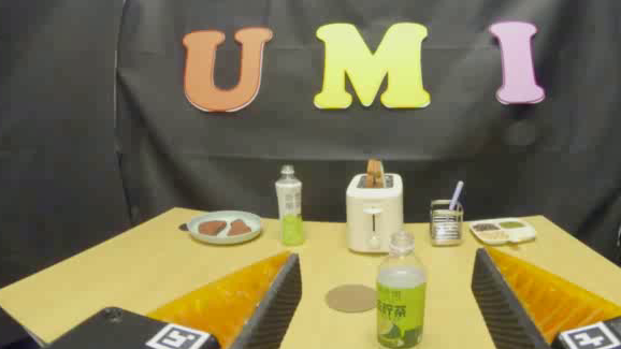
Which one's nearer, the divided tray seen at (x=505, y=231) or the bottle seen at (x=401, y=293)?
Pretty sure it's the bottle.

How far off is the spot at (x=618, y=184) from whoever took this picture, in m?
Looks like 0.797 m.

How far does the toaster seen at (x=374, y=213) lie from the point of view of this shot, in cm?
Depth: 71.2 cm.

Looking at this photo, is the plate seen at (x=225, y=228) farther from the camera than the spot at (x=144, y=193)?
no

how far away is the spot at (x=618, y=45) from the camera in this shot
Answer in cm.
The spot at (x=618, y=45) sits about 72.2 cm away.

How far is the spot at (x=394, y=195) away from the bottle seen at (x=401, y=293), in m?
0.380 m

